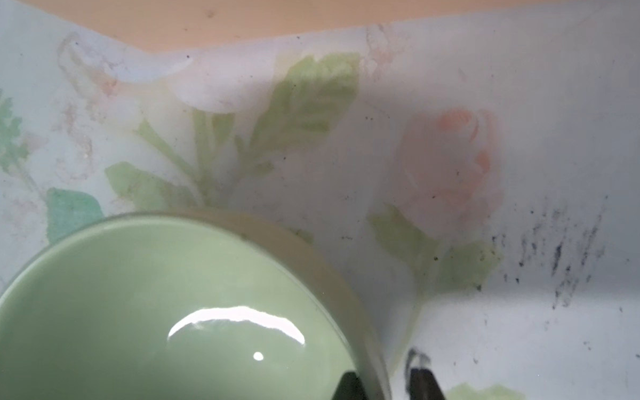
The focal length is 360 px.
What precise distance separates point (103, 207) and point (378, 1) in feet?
0.48

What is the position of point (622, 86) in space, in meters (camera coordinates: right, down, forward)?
(0.114, -0.040, 0.117)

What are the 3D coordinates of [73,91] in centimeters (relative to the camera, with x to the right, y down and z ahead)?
(-10.8, -4.6, 17.9)

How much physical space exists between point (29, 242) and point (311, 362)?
14.8 centimetres

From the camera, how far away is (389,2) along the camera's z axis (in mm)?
117

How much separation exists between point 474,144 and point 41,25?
198 mm

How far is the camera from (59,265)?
0.11 meters

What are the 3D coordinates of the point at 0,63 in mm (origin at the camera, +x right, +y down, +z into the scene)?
(-144, -59, 188)

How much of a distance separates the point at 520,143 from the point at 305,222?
9.1 centimetres

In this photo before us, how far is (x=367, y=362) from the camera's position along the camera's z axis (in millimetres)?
82

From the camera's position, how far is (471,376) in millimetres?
141

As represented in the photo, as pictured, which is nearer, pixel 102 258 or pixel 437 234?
pixel 102 258

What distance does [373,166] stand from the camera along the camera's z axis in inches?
5.70

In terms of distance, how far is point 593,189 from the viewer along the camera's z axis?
12.3cm

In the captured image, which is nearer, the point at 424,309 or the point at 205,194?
the point at 424,309

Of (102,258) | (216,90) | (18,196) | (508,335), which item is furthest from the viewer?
(18,196)

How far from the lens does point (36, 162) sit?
187mm

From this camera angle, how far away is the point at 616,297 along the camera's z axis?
0.407 feet

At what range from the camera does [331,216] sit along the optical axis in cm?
15.1

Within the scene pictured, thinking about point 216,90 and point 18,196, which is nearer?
point 216,90

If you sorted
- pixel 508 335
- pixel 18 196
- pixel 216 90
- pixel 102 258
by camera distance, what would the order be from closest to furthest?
1. pixel 102 258
2. pixel 508 335
3. pixel 216 90
4. pixel 18 196

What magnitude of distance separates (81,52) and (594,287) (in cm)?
23.6

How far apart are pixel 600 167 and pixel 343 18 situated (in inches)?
4.36
